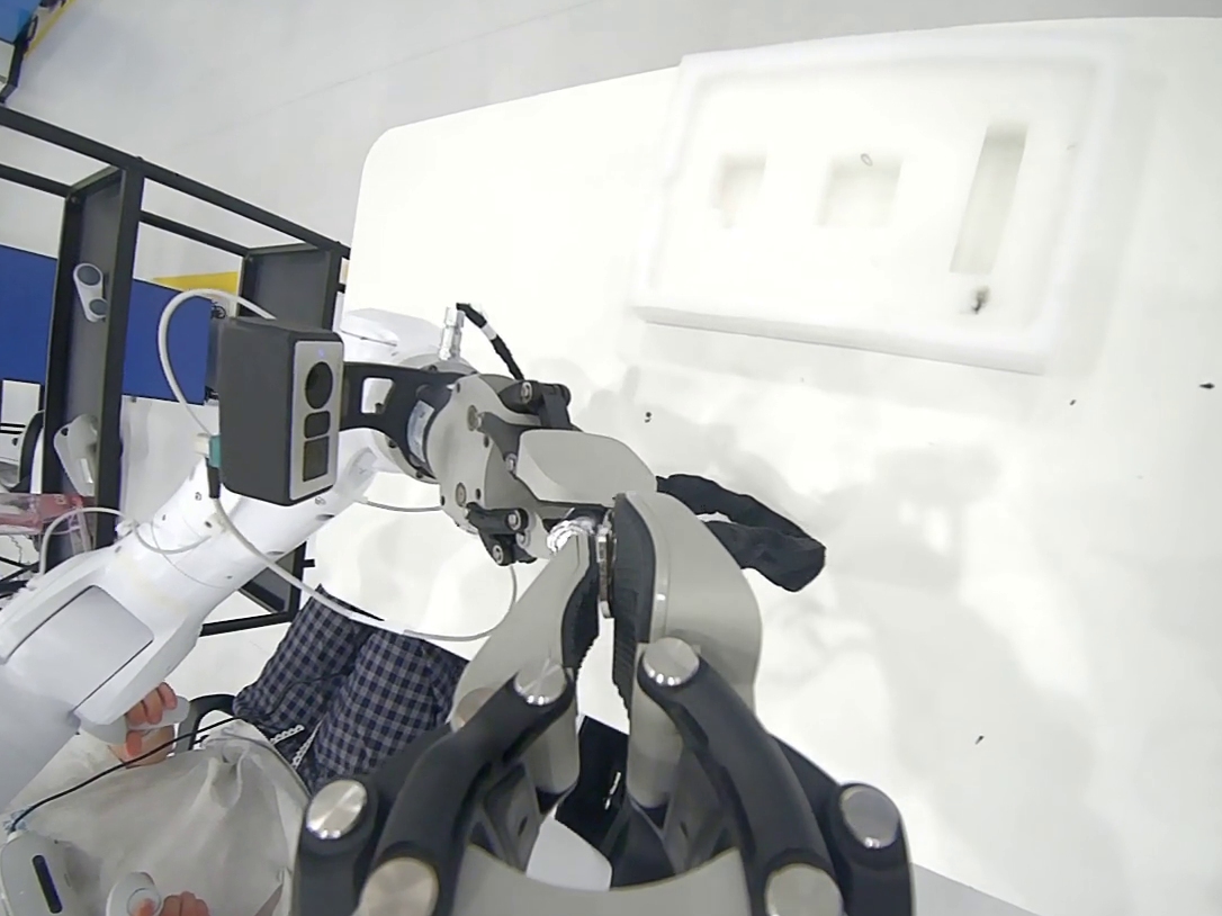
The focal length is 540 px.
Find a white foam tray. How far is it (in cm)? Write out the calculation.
Pixel: (873, 295)
Edges: (670, 149), (1087, 205)
Size in the image = √((1087 − 670)² + (205 − 149)²) = 421 px
Actual size ≈ 29.5 cm
Distance from the camera = focal length × actual size / size in the image = 540 × 29.5 / 421 = 37.8 cm
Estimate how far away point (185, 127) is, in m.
2.132
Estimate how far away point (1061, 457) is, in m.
0.338
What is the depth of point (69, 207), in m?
0.891
